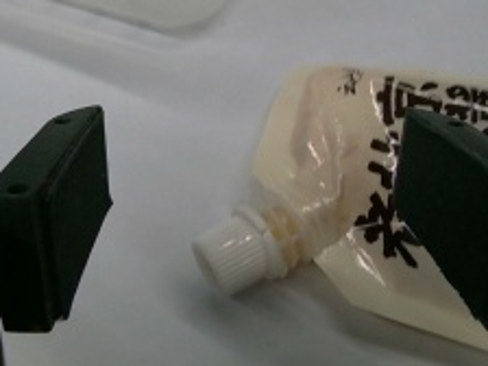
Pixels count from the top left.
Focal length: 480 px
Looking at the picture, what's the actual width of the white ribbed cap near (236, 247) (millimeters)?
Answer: Just about 22 millimeters.
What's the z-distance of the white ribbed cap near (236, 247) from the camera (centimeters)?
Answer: It's 12.9 centimeters away.
